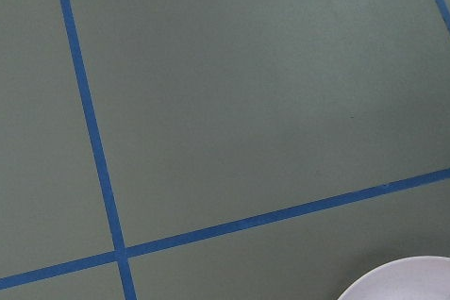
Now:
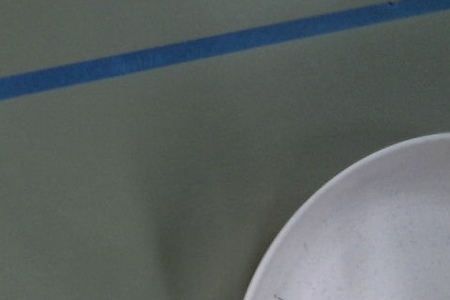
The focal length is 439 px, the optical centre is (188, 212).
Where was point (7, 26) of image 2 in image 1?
[191, 208]
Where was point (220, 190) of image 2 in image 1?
[298, 286]
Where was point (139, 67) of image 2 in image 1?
[253, 225]
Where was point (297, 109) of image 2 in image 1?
[337, 243]
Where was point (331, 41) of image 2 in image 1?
[353, 207]
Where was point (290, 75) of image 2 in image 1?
[332, 226]
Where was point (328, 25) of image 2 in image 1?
[351, 199]
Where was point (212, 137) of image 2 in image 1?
[292, 259]
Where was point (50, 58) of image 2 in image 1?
[211, 222]
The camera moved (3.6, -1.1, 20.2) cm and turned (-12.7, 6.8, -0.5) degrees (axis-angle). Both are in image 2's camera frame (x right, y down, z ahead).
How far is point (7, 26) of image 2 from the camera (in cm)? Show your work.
Match in image 1: (191, 208)
Lens distortion: small
Without the rotation = (191, 208) rotated by (12.7, -6.8, 0.5) degrees = (138, 108)
Parallax in x = 138 - 7 = 131 px
Pixels from centre = 138 - 188 = -50 px
Depth = (focal length * move right - pixels from centre * move ahead) / parallax = (439 * 3.6 - (-50) * 20.2) / 131 = (1580.4 - (-1010)) / 131 = 2590.4 / 131 = 19.8 cm
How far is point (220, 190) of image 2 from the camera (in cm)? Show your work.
Match in image 1: (298, 286)
Lens distortion: small
Without the rotation = (298, 286) rotated by (12.7, -6.8, 0.5) degrees = (243, 188)
Parallax in x = 243 - 220 = 23 px
Pixels from centre = 243 - 188 = 55 px
Depth = (focal length * move right - pixels from centre * move ahead) / parallax = (439 * 3.6 - 55 * 20.2) / 23 = (1580.4 - 1111) / 23 = 469.4 / 23 = 20.4 cm
